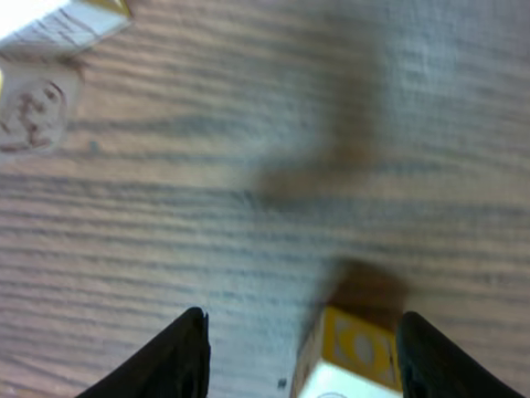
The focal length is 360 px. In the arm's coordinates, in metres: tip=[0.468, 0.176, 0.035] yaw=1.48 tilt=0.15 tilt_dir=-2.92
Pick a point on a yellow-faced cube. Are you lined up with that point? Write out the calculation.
Yellow-faced cube: at (348, 359)
Going straight down, the gripper lands at: (316, 262)
Gap right in the image ≈ 0.011 m
Gap up in the image ≈ -0.022 m
Image right, in the arm's axes = (cos(yaw), sin(yaw)) = (cos(1.48), sin(1.48)) = (0.091, 0.996)
Image up, in the arm's axes = (-sin(yaw), cos(yaw)) = (-0.996, 0.091)
Move = gap right × image right + gap up × image up = 0.011 × (0.091, 0.996) + (-0.022) × (-0.996, 0.091) = (0.023, 0.009) m
New position = tip + move = (0.468, 0.176) + (0.023, 0.009) = (0.491, 0.185) m
Length of the move = √(0.023² + 0.009²) = 0.025 m
Lined up (within 0.02 m)? 0.025 ≥ 0.02, so no
